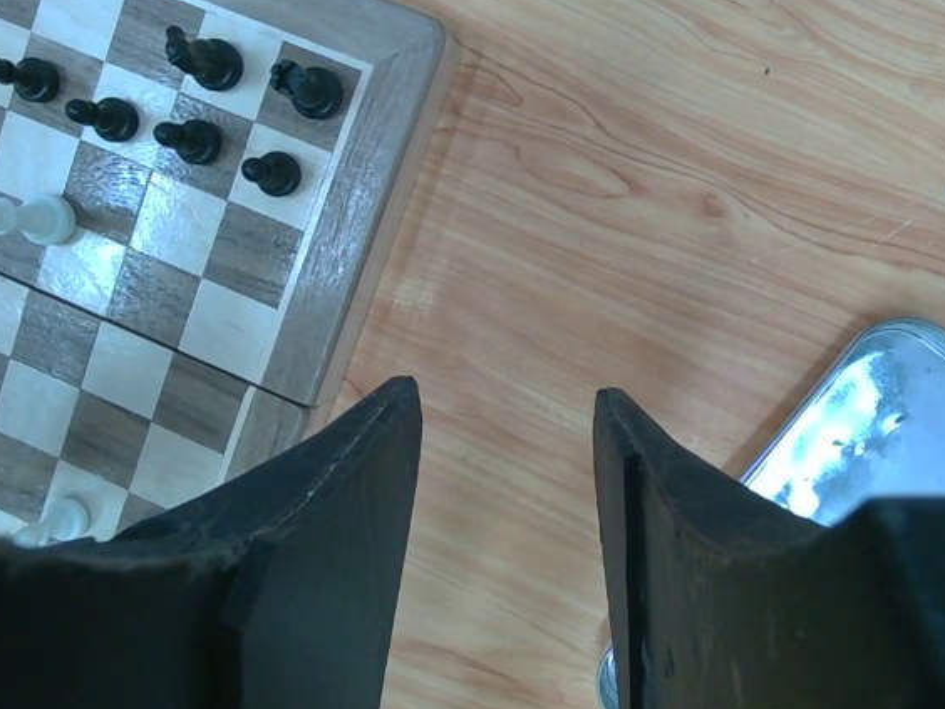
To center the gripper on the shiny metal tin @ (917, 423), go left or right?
Right.

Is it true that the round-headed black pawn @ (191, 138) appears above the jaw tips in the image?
Yes.

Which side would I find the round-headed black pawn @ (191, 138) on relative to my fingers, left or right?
Left.

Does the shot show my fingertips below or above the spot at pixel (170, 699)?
Above.

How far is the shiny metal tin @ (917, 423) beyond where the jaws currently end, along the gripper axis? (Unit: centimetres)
5.2 centimetres.

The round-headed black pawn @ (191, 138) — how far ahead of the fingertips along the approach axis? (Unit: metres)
0.123 metres.

